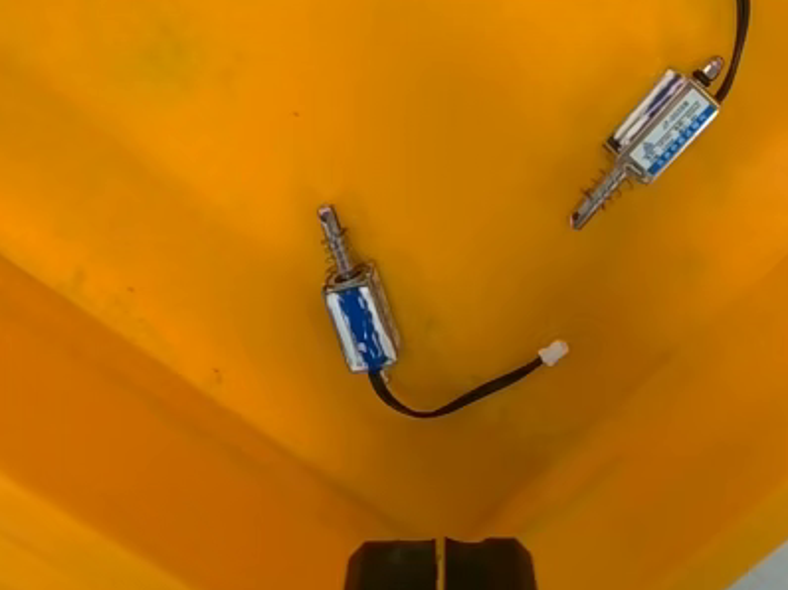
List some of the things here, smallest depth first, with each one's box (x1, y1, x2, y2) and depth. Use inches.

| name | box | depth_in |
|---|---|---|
| small metal solenoid | [570, 57, 723, 230] | 8.3 |
| small metal solenoid | [319, 206, 400, 372] | 9.0 |

